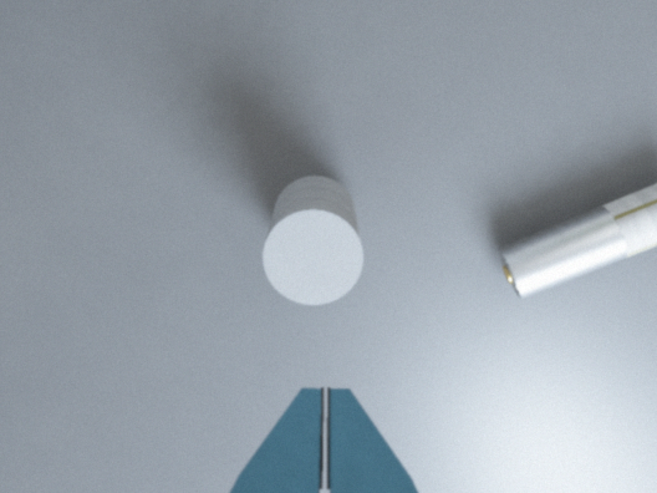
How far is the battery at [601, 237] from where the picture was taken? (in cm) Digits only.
25.9
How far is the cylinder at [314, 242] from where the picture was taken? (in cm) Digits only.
22.7
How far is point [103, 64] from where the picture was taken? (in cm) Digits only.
25.9
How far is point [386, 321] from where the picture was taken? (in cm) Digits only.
29.1
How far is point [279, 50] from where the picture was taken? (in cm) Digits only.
25.8
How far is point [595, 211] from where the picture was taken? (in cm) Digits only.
26.6
